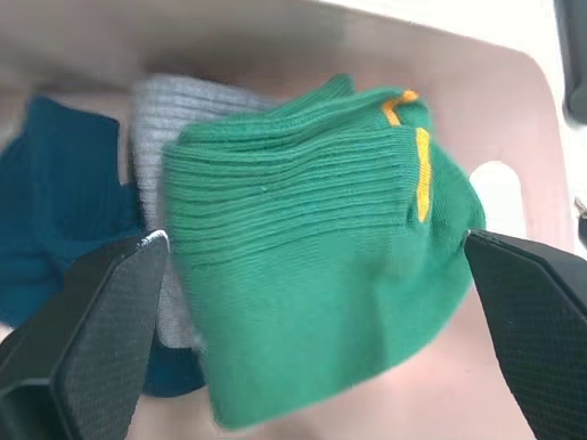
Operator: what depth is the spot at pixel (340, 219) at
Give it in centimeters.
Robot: 14.1
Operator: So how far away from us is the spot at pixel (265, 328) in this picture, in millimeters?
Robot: 134
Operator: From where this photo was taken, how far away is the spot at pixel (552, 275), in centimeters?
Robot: 7.3
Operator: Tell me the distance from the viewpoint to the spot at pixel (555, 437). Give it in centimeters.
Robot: 7.4
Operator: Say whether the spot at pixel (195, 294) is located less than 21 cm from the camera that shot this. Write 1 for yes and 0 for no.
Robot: 1
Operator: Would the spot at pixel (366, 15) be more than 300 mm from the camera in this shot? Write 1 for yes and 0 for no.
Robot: 0
